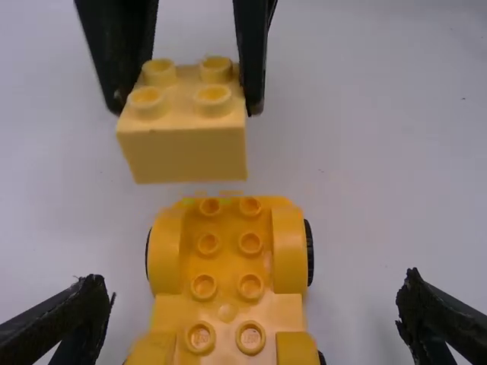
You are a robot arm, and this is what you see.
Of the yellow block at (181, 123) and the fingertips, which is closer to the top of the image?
the yellow block at (181, 123)
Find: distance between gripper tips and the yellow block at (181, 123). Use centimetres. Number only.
5.7
